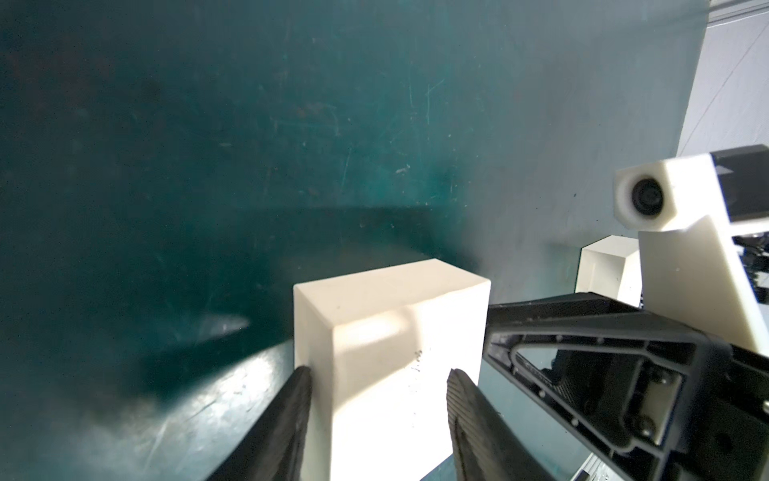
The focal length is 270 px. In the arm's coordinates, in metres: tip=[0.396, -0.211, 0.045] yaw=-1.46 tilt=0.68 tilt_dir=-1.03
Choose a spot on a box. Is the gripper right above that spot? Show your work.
Box: at (386, 333)
Spot straight below the gripper: (380, 385)
Gap right in the image ≈ -0.002 m
Gap up in the image ≈ 0.022 m
Image right, in the arm's axes = (cos(yaw), sin(yaw)) = (cos(-1.46), sin(-1.46)) = (0.111, -0.994)
Image up, in the arm's axes = (-sin(yaw), cos(yaw)) = (0.994, 0.111)
Move = gap right · image right + gap up · image up = -0.002 · (0.111, -0.994) + 0.022 · (0.994, 0.111) = (0.022, 0.004) m
New position = tip + move = (0.396, -0.211) + (0.022, 0.004) = (0.418, -0.207) m
Length of the move = √(0.022² + 0.004²) = 0.022 m
Lined up (within 0.02 m)? 0.022 ≥ 0.02, so no
